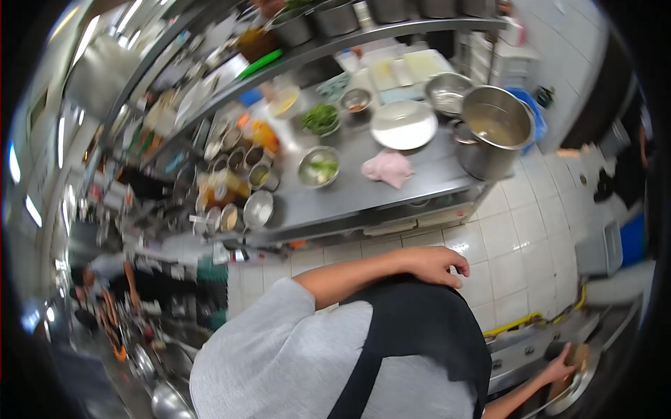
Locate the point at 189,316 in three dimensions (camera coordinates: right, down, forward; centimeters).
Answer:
(-156.7, 121.2, 170.4)

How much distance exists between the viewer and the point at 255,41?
46.1cm

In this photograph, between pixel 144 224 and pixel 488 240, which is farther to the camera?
pixel 144 224

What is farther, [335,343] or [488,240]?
[488,240]

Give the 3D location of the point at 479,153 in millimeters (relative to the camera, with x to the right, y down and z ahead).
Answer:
(457, -160, 546)

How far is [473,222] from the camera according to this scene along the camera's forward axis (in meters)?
1.296

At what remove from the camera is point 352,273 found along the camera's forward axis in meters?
0.364

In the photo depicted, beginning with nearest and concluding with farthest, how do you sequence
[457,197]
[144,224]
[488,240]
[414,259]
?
[414,259], [457,197], [488,240], [144,224]

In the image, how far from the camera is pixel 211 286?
1.828 m

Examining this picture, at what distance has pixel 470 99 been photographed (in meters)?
0.488

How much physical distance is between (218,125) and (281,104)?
0.537m

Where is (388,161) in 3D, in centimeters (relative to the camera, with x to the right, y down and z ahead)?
(19.4, -15.3, 73.6)

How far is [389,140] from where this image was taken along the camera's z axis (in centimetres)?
75.8

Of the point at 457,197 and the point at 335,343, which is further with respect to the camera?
the point at 457,197

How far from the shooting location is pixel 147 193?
144.6cm

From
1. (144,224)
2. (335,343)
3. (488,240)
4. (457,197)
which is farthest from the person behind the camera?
(144,224)

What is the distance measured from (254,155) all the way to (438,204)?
0.928 metres

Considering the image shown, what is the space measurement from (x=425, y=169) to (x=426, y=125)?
17.3 cm

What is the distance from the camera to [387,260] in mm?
362

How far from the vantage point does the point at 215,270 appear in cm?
187.9

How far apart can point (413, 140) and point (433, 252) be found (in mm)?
503

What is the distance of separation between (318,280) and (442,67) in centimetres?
108.3

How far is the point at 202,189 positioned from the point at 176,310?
1.891 m
